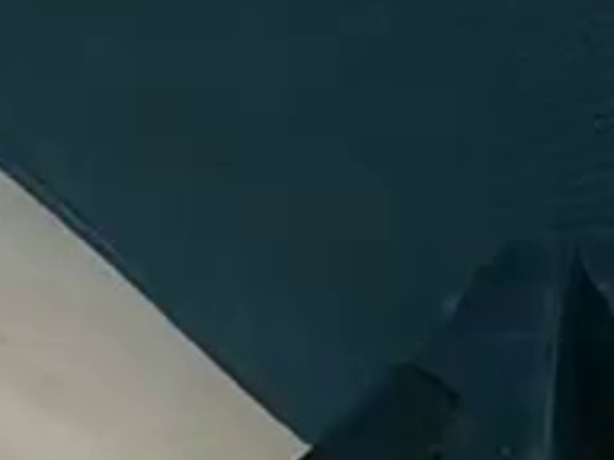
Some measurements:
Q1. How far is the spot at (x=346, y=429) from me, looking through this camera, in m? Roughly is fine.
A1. It's 0.07 metres away.

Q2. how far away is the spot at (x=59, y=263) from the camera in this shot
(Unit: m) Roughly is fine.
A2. Looks like 0.16 metres.

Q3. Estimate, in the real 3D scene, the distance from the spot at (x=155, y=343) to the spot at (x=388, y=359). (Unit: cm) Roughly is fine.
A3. That's roughly 4 centimetres.

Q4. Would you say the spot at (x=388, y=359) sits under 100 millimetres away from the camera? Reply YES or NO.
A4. NO

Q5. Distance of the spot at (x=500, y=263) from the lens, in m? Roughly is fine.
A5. It's roughly 0.09 metres from the lens.

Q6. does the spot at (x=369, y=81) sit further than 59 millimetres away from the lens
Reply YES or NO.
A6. YES

